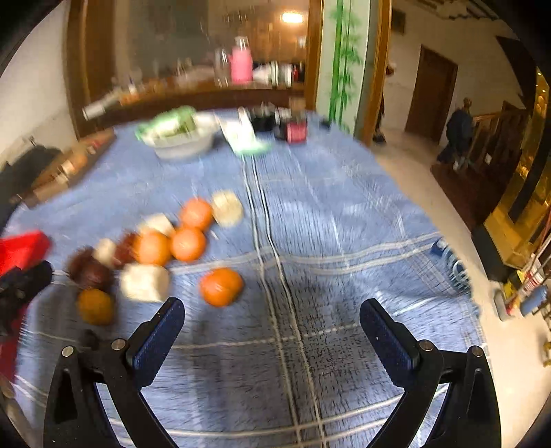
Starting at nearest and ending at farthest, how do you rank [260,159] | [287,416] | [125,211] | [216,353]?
[287,416], [216,353], [125,211], [260,159]

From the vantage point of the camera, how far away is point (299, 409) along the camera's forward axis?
0.11 meters

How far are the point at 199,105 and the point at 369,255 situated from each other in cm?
81.5

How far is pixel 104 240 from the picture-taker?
0.18 metres

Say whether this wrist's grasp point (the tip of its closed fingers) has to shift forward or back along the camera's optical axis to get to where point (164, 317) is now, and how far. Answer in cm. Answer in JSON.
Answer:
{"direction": "back", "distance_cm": 4.7}

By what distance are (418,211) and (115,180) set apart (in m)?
0.50

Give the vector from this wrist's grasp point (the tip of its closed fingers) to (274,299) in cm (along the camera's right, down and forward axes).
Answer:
(0.1, 1.4, 4.0)

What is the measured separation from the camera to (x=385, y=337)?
75 millimetres

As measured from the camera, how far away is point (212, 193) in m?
0.26

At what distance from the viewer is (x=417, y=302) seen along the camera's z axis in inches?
5.24

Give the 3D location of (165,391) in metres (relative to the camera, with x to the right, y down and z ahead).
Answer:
(-0.078, 0.112, 0.109)

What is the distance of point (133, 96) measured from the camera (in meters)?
0.67

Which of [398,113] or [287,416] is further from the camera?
[398,113]

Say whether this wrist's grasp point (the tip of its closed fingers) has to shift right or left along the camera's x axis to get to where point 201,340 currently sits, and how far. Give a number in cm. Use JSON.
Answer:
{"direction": "left", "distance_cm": 5.5}

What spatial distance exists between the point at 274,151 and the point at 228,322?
12.22 inches

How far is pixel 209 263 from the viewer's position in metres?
0.19

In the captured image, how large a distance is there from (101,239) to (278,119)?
427 millimetres

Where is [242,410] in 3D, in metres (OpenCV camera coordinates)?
(-0.020, 0.116, 0.106)

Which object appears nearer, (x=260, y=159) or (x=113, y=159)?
(x=260, y=159)

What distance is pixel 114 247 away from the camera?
0.18 meters

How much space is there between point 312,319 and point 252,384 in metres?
0.07

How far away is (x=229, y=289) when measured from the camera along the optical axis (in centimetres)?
15.0

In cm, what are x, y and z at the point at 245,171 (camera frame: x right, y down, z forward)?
(-4.1, -10.2, 31.3)

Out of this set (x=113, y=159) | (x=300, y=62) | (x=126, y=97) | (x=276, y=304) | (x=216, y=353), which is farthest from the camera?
(x=126, y=97)

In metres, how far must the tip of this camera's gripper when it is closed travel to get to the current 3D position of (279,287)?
0.05

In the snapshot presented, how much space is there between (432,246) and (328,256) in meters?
0.13
